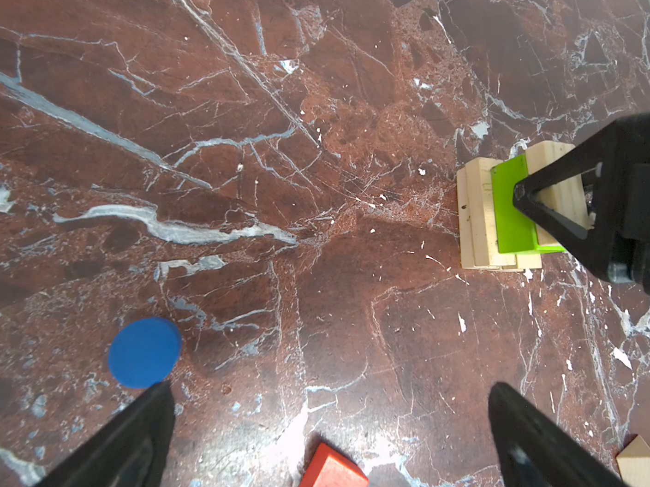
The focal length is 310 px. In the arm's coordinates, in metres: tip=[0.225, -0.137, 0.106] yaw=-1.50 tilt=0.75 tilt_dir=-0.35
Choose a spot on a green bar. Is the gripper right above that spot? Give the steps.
Green bar: at (512, 209)
Going straight down, the gripper lands at: (270, 351)
Error right in the picture ≈ 0.152 m
Error up in the picture ≈ 0.082 m
Picture right, in the arm's axes = (cos(yaw), sin(yaw)) = (cos(-1.50), sin(-1.50)) = (0.071, -0.997)
Picture up, in the arm's axes = (-sin(yaw), cos(yaw)) = (0.997, 0.071)
Move = error right × picture right + error up × picture up = 0.152 × (0.071, -0.997) + 0.082 × (0.997, 0.071) = (0.093, -0.146) m
Target = tip + move = (0.225, -0.137) + (0.093, -0.146) = (0.318, -0.283) m
Length of the move = √(0.093² + (-0.146)²) = 0.173 m
Lined up (within 0.02 m)? 0.173 ≥ 0.02, so no
